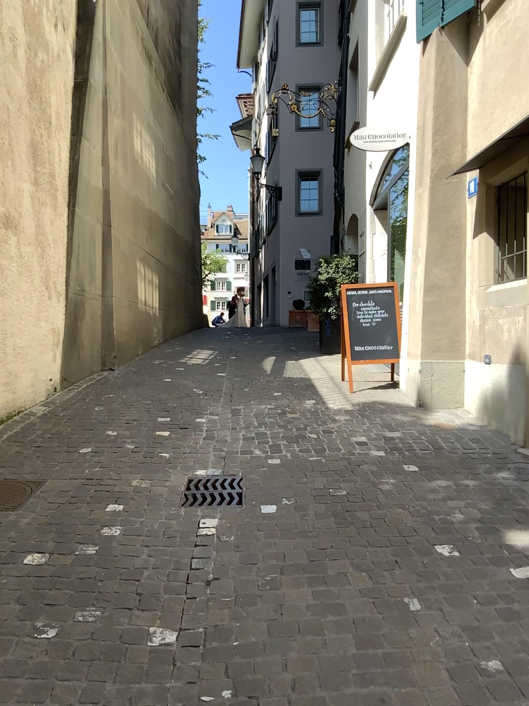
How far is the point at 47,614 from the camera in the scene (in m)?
2.30

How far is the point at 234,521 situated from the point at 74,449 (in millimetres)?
1716

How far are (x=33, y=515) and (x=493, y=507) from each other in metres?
2.54

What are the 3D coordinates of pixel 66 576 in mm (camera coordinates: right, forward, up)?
(-877, 2584, -990)

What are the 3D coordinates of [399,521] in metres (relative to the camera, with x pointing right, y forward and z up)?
(0.72, 3.15, -0.91)

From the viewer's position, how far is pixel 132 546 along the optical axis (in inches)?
114

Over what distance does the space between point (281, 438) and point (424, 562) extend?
209 centimetres

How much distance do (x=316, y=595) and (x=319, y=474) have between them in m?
1.45

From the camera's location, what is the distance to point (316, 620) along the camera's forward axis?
230cm

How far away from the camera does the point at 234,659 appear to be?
2.09 m

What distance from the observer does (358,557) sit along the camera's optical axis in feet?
9.10

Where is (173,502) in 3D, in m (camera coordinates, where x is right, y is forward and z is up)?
(-0.54, 3.45, -0.89)

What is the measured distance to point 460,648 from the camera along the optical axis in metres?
2.11

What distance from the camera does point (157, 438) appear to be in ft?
15.3

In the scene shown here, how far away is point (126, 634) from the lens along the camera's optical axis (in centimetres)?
222

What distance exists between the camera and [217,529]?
10.2ft

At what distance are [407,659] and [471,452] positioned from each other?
95.5 inches
